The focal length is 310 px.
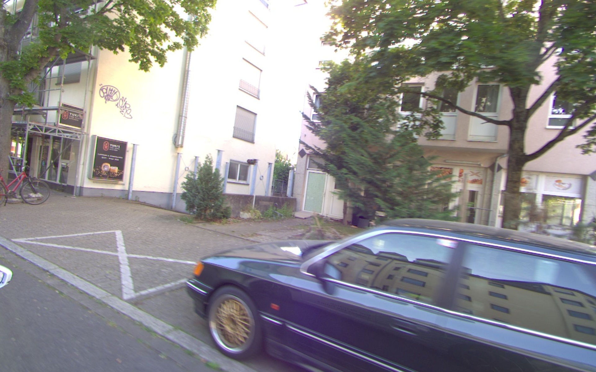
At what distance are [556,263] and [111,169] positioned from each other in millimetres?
13741

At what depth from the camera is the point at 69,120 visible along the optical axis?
1123 centimetres

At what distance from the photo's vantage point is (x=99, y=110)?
1176 cm

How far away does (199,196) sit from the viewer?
9.38m

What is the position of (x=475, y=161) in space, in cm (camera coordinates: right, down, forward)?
(723, -128, 1258)

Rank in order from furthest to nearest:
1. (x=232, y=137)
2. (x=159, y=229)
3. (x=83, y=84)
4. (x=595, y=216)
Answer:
(x=232, y=137), (x=83, y=84), (x=595, y=216), (x=159, y=229)

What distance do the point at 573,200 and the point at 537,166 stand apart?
277cm

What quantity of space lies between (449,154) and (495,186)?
2.10 m

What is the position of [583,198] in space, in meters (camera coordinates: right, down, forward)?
(10.45, 0.16, 11.27)

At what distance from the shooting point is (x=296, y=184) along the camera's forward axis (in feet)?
52.6

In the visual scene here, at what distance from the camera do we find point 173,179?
14.9m

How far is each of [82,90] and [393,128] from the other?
1236 centimetres

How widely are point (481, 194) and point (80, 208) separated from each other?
573 inches

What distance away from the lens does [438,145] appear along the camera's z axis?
40.2ft

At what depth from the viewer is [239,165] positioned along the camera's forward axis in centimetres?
1899

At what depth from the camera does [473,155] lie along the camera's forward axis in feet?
41.4

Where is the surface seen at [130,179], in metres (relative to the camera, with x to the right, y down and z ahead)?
(-7.09, -0.58, 12.86)

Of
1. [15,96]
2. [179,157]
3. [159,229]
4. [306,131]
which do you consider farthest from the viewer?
[306,131]

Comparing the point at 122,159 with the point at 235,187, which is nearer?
the point at 122,159

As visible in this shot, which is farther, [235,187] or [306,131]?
[235,187]

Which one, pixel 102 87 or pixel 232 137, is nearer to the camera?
pixel 102 87

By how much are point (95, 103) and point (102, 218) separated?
5.71 m

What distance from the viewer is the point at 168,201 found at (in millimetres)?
14798
